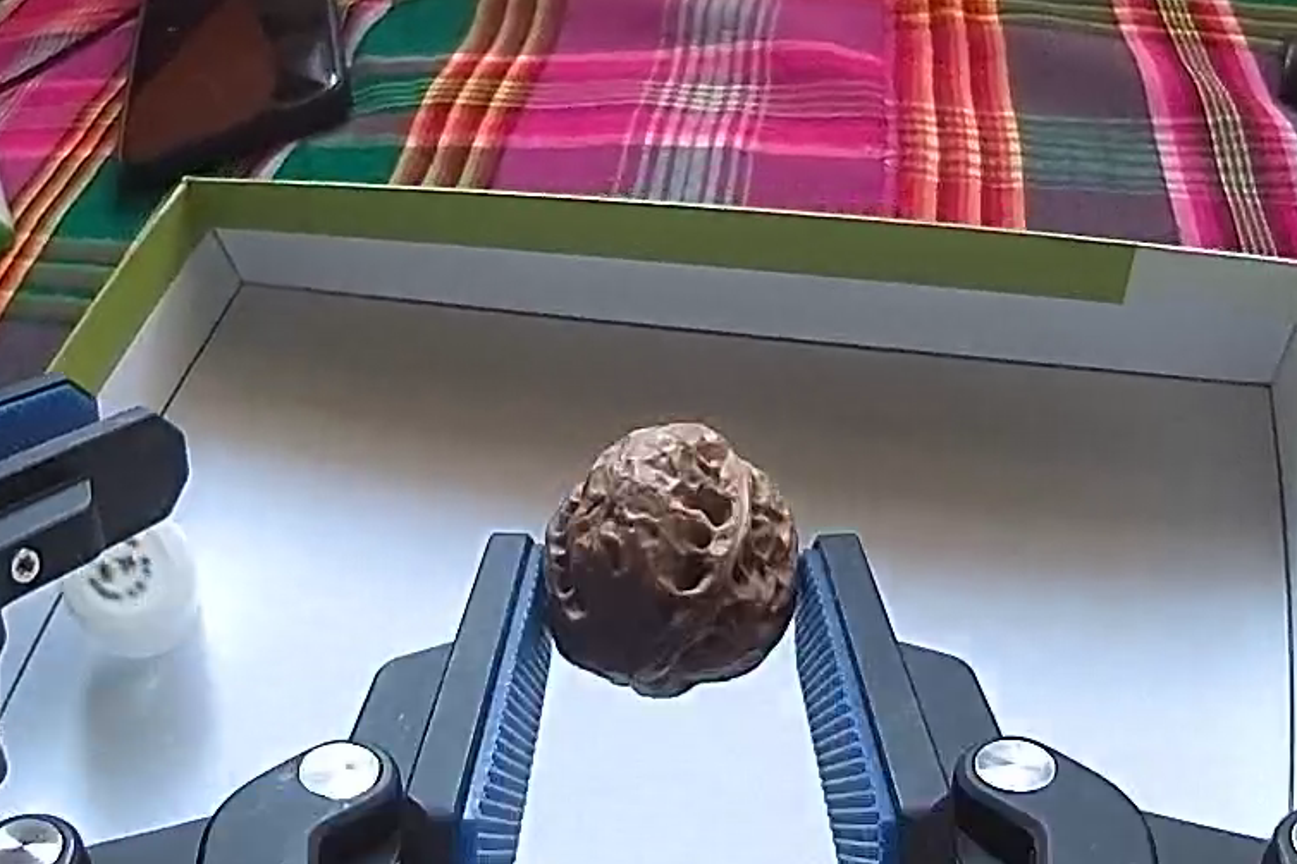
If the photo were mistakenly rotated 180 degrees and then flipped left-to-right, which side of centre would the box seen at (1094, 463) be on, left or right? right
Which way should the camera pan to push the box seen at (1094, 463) out of the frame as quickly as possible: right or left? left
